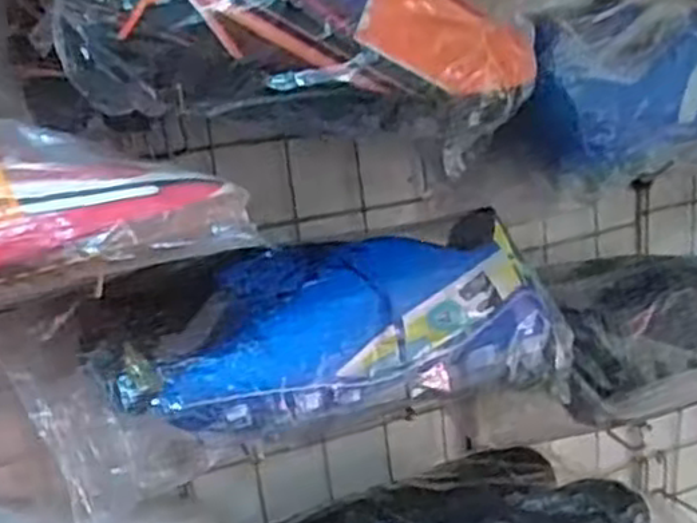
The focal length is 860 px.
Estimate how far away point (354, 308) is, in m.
0.46
